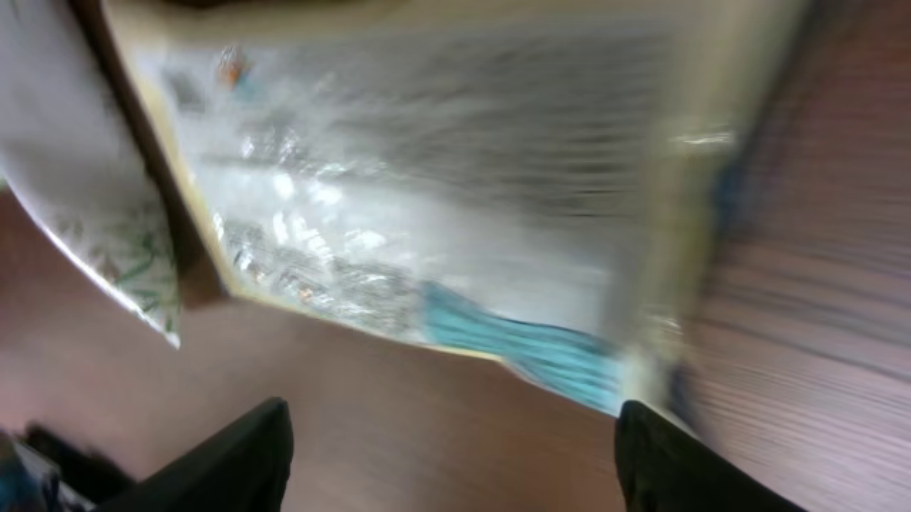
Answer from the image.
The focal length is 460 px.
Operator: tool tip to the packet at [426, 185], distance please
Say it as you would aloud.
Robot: nine centimetres
